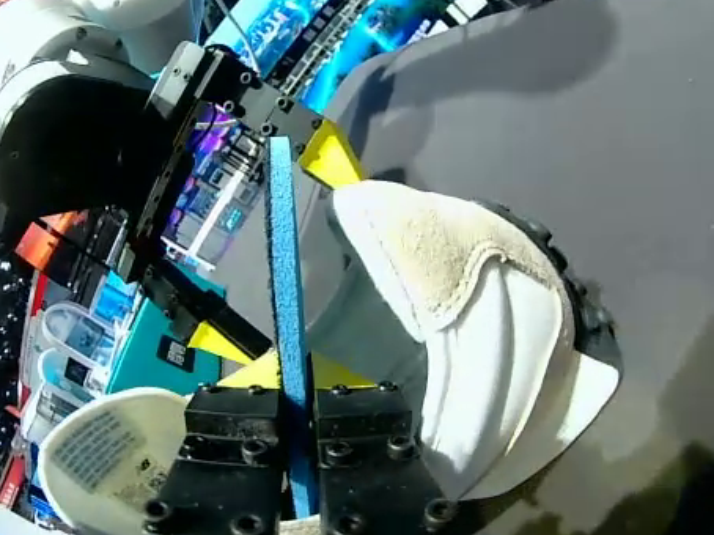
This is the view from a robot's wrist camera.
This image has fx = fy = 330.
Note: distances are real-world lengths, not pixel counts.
pixel column 140, row 348 ↔ pixel column 378, row 36 distance: 7.7 ft.
depth at pixel column 384, row 24: 6.2 ft.
camera depth of pixel column 140, row 348: 1.2 ft.
pixel column 331, row 59 depth estimate: 6.4 ft.
direct distance pixel column 384, row 24–pixel column 104, row 348: 18.8 ft.
depth to pixel column 104, row 348: 13.6 ft.
depth of pixel column 378, row 36: 6.3 ft.
which farther pixel column 321, row 255 vs pixel column 136, row 214: Pixel column 321, row 255.
